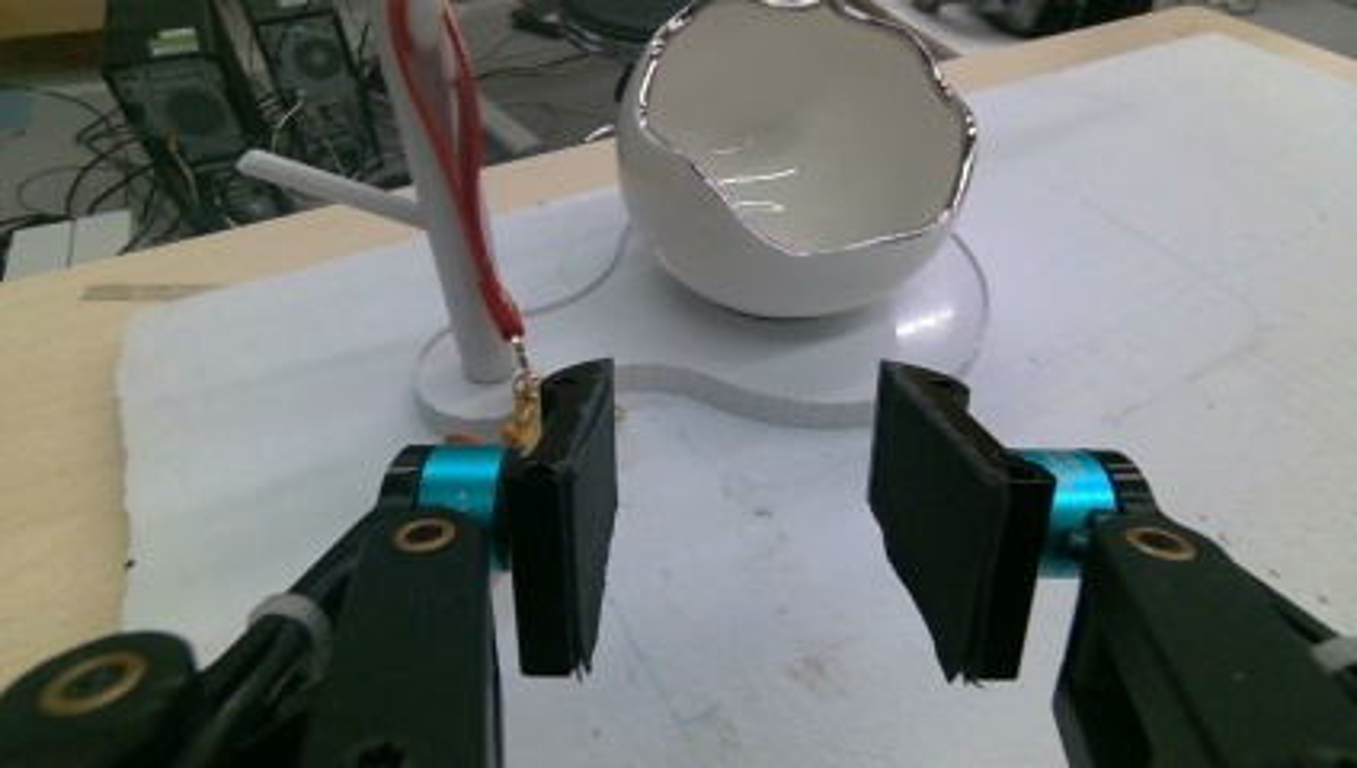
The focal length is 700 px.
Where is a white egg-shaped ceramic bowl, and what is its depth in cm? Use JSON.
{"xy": [798, 126], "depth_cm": 31.6}
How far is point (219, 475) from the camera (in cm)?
24.3
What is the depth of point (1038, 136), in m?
0.445
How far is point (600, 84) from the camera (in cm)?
192.3
